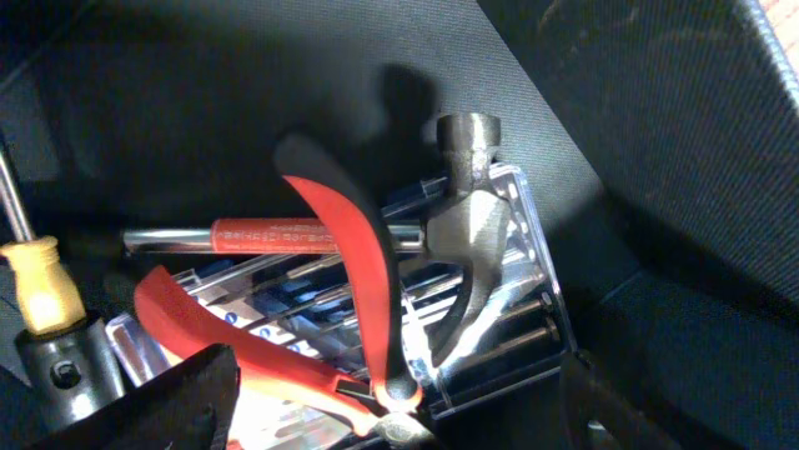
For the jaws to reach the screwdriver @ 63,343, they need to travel eight centimetres left, zero centimetres up and one centimetre forward.
